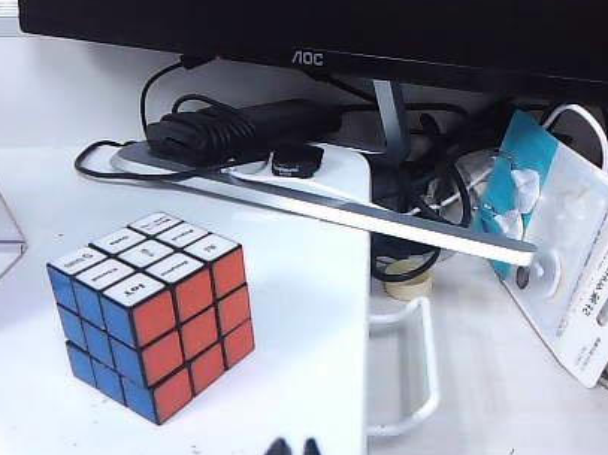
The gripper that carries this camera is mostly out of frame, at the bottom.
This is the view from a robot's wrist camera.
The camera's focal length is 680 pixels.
In a straight line, how far is the blue-and-white card package @ column 575, row 252 from the fingertips?
[1] 0.927 metres
[2] 0.326 metres
[3] 0.462 metres
[4] 0.654 metres
[2] 0.326 metres
